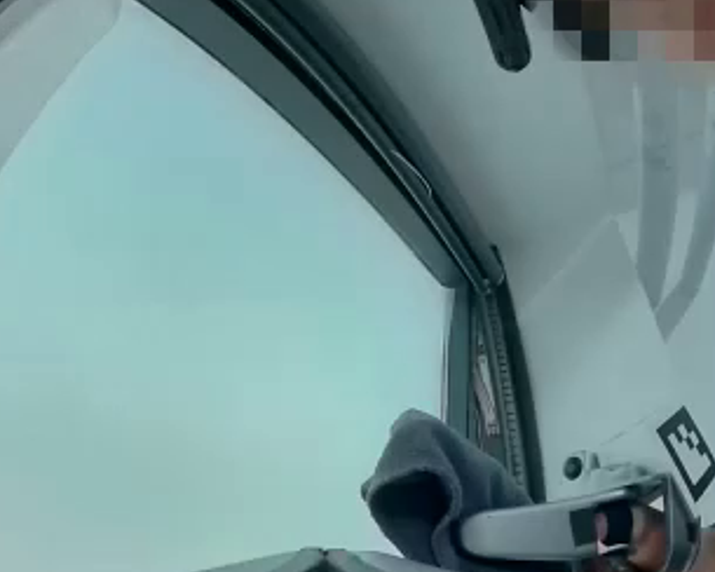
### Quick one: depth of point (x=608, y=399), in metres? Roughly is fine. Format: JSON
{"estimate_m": 0.57}

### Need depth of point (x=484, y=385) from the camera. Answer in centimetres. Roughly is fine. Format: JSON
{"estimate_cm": 67}

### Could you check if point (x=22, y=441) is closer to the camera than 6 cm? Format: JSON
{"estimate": false}

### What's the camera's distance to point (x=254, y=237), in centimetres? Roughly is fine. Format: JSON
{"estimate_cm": 36}

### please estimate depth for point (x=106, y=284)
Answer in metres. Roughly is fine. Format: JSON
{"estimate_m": 0.23}

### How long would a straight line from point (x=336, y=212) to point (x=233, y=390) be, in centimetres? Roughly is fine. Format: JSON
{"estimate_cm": 29}

